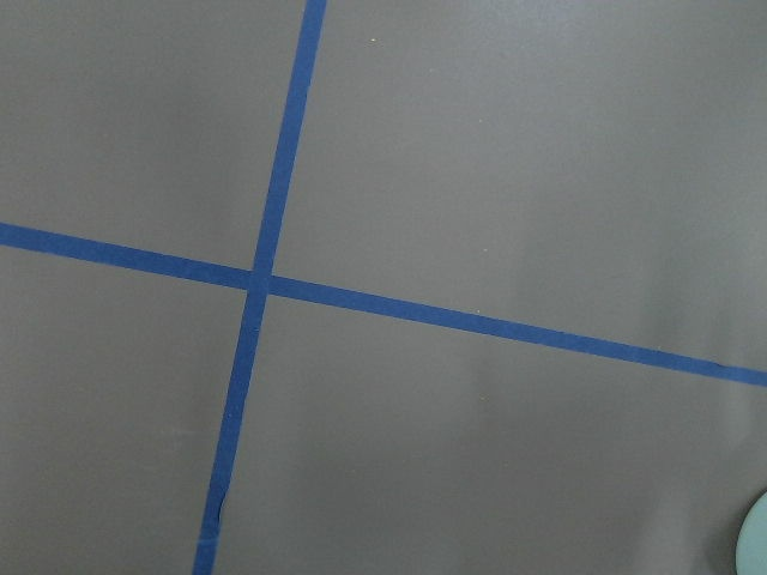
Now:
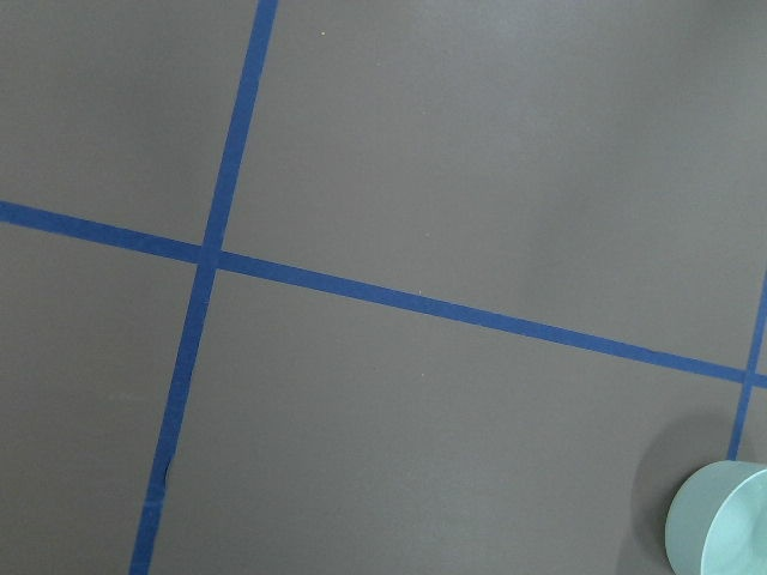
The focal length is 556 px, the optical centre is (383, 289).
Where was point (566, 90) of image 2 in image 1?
[629, 90]
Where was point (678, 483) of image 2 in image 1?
[749, 503]
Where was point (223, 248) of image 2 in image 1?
[273, 273]
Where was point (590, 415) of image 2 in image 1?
[657, 434]
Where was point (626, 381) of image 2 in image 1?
[694, 398]
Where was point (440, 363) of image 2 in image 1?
[500, 386]
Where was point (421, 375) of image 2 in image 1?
[481, 399]
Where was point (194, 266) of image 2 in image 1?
[244, 292]
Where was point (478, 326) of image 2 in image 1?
[540, 345]
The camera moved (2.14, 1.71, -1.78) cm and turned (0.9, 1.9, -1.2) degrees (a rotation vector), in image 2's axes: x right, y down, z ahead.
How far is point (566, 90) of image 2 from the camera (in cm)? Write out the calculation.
In image 1: (629, 90)
Lens distortion: small
Without the rotation = (629, 90) rotated by (-0.9, -1.9, 1.2) degrees = (610, 107)
Shift in x = 610 - 566 = 44 px
Pixels from centre = 610 - 383 = 227 px
Depth = (focal length × move right - pixels from centre × move ahead) / shift = (556 × 2.14 - 227 × (-1.78)) / 44 = (1189.84 - (-404.06)) / 44 = 1593.9 / 44 = 36.2 cm
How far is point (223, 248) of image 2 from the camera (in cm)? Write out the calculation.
In image 1: (273, 273)
Lens distortion: small
Without the rotation = (273, 273) rotated by (-0.9, -1.9, 1.2) degrees = (254, 279)
Shift in x = 254 - 223 = 31 px
Pixels from centre = 254 - 383 = -129 px
Depth = (focal length × move right - pixels from centre × move ahead) / shift = (556 × 2.14 - (-129) × (-1.78)) / 31 = (1189.84 - 229.62) / 31 = 960.22 / 31 = 31.0 cm
